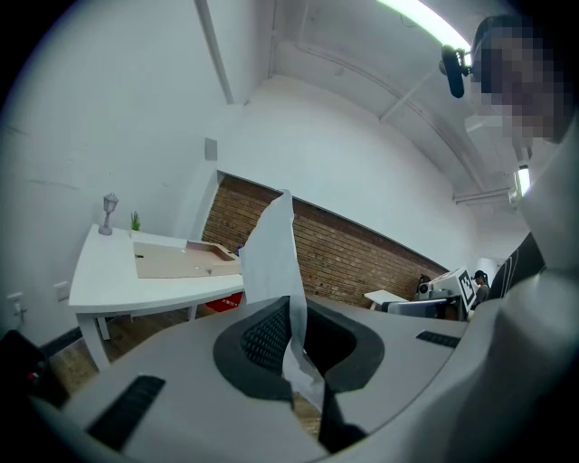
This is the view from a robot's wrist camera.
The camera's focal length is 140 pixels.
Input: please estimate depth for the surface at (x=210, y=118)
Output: It's 91.1 cm away.
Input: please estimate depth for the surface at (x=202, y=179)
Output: It's 114.2 cm away.
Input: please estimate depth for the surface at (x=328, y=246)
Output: It's 147.1 cm away.
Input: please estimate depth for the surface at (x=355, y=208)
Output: It's 135.3 cm away.
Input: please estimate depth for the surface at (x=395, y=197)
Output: It's 140.9 cm away.
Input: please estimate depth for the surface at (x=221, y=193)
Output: It's 134.4 cm away.
